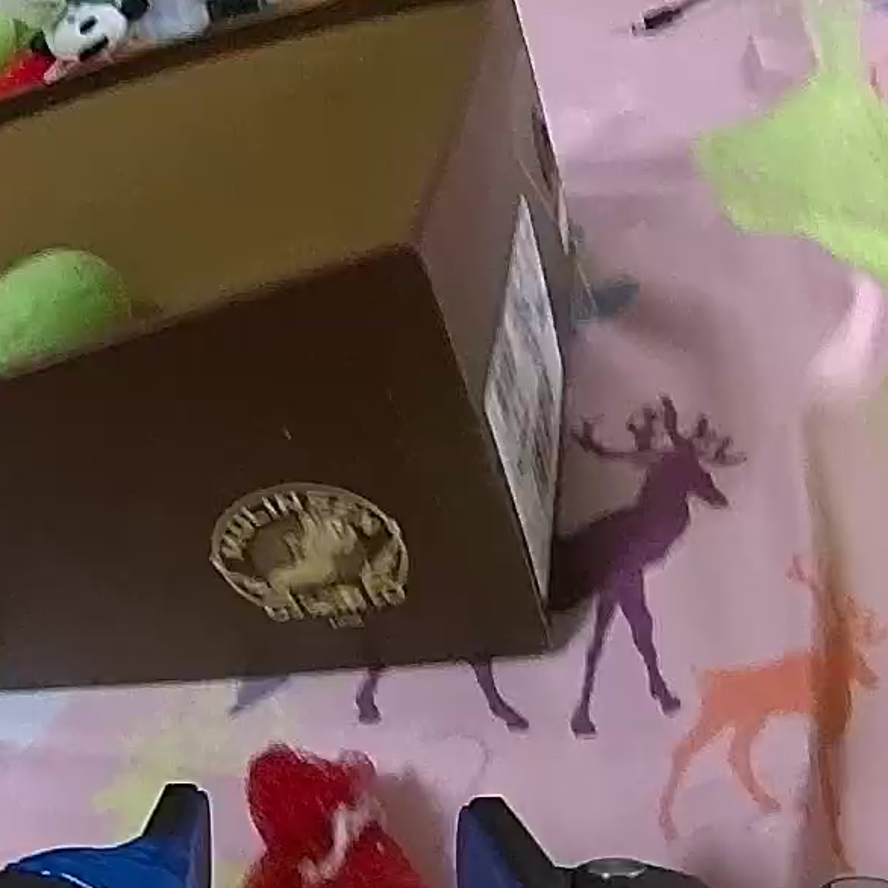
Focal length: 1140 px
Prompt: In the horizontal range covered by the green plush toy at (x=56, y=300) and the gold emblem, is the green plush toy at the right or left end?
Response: left

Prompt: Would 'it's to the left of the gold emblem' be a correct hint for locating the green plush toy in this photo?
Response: yes

